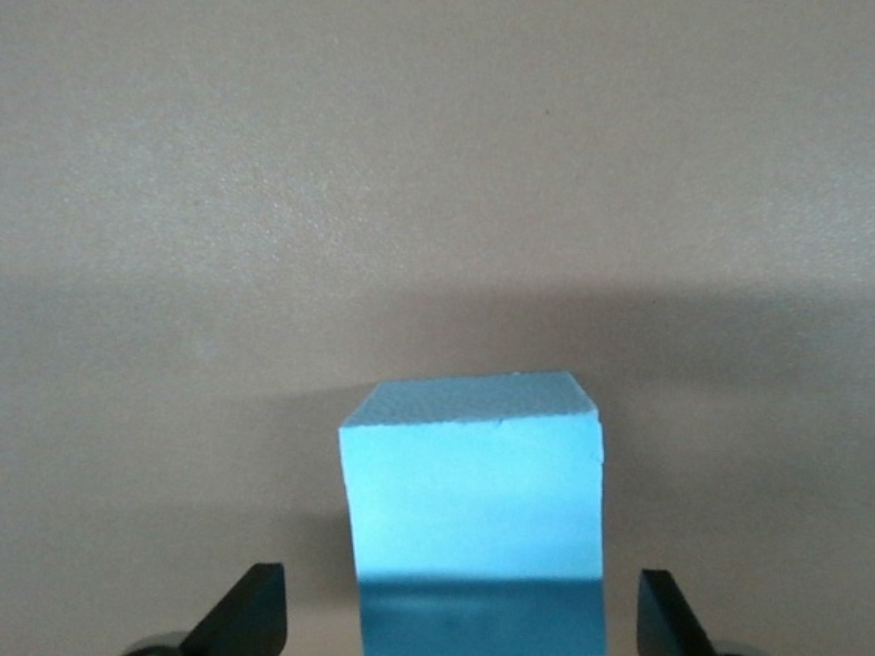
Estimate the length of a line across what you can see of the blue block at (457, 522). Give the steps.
True size ≈ 5.4 cm
Edges: (351, 529), (601, 513)
Apparent size = √((601 - 351)² + (529 - 513)²) = 251 px
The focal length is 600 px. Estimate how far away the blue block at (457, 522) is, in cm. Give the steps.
Distance from the camera = focal length × true size / apparent size = 600 × 5.4 / 251 = 12.9 cm
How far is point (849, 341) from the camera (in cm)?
19.2
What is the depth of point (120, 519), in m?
0.19
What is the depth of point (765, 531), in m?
0.20
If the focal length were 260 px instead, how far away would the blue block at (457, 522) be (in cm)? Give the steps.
Distance from the camera = focal length × true size / apparent size = 260 × 5.4 / 251 = 5.6 cm
